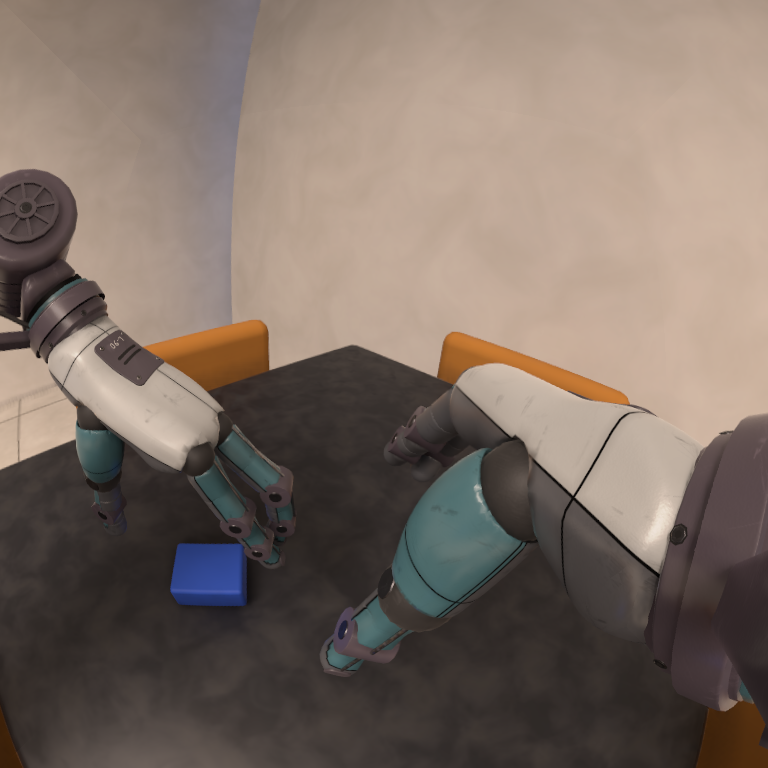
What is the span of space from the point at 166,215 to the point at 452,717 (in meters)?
2.98

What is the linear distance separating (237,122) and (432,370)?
2569 millimetres

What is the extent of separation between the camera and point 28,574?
0.695 ft

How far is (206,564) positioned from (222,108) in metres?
3.13

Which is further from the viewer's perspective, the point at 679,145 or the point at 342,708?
the point at 679,145

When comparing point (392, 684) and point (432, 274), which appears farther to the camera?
point (432, 274)

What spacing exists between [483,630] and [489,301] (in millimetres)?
1185

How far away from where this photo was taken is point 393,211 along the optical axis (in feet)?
4.67

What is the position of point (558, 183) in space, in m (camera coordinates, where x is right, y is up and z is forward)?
(0.585, 0.672, 0.976)

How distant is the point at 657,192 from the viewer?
0.78 metres

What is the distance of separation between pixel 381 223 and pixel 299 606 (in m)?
1.51

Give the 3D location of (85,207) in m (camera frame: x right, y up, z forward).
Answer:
(-2.010, 1.188, 1.616)

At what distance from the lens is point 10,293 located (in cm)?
13.5

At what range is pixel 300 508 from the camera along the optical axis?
0.40 meters

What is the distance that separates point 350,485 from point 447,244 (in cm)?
114.0

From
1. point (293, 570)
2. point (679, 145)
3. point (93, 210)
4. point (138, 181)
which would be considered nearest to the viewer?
point (293, 570)

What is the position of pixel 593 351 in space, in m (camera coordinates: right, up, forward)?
(0.716, 0.111, 1.083)

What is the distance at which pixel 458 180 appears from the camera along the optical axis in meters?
1.20

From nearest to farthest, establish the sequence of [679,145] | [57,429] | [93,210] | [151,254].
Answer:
[679,145], [57,429], [93,210], [151,254]

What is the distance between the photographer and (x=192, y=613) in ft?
0.83

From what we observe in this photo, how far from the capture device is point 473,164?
1.14 m

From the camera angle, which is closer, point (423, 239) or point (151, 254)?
point (423, 239)

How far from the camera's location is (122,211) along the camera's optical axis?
1.85m
